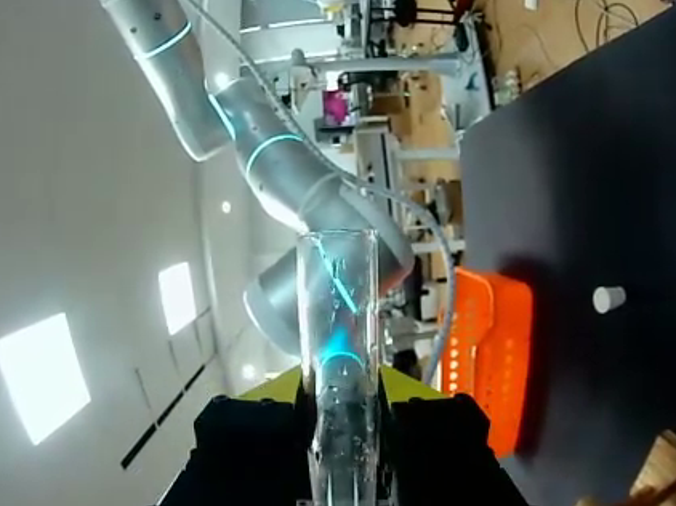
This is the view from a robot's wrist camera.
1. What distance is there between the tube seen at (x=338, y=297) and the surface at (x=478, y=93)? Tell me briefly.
Straight line: 2.1 meters.
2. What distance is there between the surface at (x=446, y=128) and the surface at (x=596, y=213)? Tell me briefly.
Straight line: 2.8 meters.
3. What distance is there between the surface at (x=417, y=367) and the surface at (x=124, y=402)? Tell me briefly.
Straight line: 4.0 meters.
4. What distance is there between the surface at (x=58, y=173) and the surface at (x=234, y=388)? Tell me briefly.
Straight line: 3.3 meters.
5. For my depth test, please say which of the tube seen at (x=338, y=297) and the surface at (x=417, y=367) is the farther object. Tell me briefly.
Probably the surface at (x=417, y=367).
